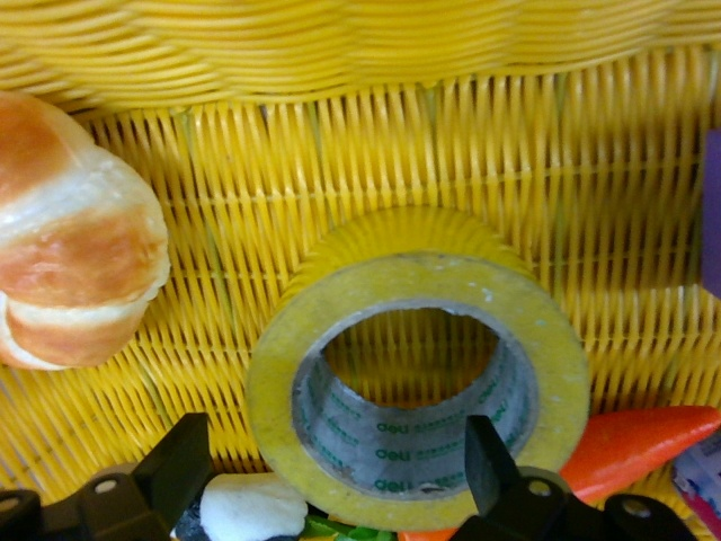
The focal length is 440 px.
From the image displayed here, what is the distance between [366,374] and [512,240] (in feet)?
0.274

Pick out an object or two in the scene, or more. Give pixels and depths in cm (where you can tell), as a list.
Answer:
- yellowish ring [417,283]
- croissant toy [68,237]: 12.4 cm

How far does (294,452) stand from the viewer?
150 mm

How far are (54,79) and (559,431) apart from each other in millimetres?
189

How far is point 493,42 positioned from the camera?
12.2 centimetres

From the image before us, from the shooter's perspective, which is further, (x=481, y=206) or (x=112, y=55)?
(x=481, y=206)

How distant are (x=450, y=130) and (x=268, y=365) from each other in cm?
9.9

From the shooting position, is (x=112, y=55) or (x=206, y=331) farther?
(x=206, y=331)

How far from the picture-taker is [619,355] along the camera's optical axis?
182mm

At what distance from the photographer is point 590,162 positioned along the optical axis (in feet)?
0.502

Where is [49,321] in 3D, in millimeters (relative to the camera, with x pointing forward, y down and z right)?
(138, 15, -101)

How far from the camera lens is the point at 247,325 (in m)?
0.187

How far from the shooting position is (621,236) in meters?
0.162

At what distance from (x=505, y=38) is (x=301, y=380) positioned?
0.118m

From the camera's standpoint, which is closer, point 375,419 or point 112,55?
point 112,55

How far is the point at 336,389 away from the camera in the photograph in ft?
0.614

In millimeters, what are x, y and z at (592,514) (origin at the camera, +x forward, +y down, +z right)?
(102, 57, 54)

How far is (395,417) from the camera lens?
0.637 feet
